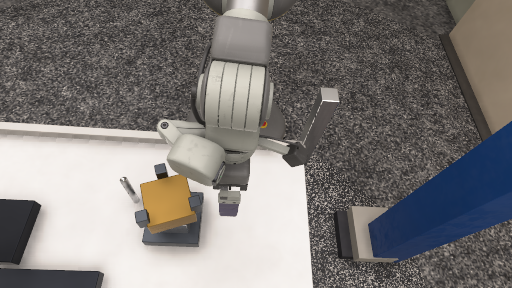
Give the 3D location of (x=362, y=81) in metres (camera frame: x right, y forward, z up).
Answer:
(0.713, 2.115, 0.418)

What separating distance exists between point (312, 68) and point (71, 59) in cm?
153.7

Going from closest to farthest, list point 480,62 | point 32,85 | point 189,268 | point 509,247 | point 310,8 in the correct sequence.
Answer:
1. point 189,268
2. point 509,247
3. point 32,85
4. point 480,62
5. point 310,8

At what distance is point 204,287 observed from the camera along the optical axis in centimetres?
61.6

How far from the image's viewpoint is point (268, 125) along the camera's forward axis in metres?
1.54

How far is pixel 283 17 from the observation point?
2370mm

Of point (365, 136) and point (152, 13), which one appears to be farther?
point (152, 13)

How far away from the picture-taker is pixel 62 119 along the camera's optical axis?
1.74 m

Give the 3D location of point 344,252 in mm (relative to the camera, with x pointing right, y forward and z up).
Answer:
(410, 1465, -503)

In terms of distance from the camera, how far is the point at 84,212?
666 mm

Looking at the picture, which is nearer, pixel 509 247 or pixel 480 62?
pixel 509 247

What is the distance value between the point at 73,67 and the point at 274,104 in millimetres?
1280

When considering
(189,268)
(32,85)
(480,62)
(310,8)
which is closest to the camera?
(189,268)

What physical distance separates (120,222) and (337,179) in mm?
1286

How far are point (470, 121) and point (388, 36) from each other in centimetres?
84.2

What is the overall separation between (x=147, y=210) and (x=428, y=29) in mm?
2660

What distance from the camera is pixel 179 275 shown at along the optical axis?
0.62 meters

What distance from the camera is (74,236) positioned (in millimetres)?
640

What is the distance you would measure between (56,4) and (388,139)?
2.40m

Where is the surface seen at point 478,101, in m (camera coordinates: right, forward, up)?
(1.482, 2.105, 0.283)

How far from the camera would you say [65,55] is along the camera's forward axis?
197.5cm

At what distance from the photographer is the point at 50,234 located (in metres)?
0.64

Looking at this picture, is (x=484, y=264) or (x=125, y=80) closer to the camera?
(x=484, y=264)
